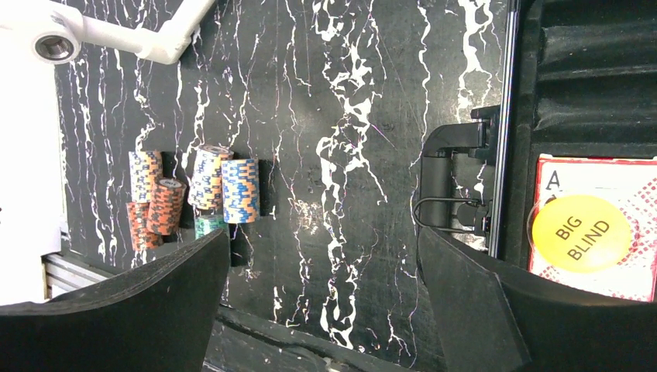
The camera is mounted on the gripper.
Input: Looking at this frame, should the TCP go left to align with the yellow disc @ (580, 232)?
Output: Nope.
Input: gripper has to go right for the red-backed card deck @ (627, 182)?
Output: Yep.
Input: What's the depth to the yellow disc @ (580, 232)? Report lengths in cm. No need to be exact.
Output: 20 centimeters.
